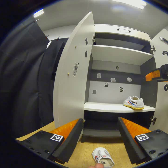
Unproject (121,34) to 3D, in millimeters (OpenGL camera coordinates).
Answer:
(274, 473, -424)

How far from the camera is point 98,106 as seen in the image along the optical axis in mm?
485

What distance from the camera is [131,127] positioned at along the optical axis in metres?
0.084

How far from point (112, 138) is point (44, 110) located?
87.5cm

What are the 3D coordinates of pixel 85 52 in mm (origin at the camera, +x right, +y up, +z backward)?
(2, 178, -339)

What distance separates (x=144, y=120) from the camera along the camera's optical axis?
1.270ft

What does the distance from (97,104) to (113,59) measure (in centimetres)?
49.0

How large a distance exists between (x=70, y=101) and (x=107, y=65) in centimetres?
59.8

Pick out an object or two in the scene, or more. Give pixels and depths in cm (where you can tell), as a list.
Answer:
- wooden floor [83,151]
- shoe cabinet [114,54]: 53.8 cm

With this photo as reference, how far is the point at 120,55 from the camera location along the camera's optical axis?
51.5 cm

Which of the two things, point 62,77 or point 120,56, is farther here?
point 120,56

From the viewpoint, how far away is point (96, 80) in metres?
0.707

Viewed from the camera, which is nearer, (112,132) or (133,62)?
(112,132)

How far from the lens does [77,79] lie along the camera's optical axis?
28.8 centimetres

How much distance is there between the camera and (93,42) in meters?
0.491

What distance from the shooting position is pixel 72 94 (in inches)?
9.81

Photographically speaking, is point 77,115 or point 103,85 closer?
point 77,115

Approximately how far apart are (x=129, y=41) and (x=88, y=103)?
0.723m
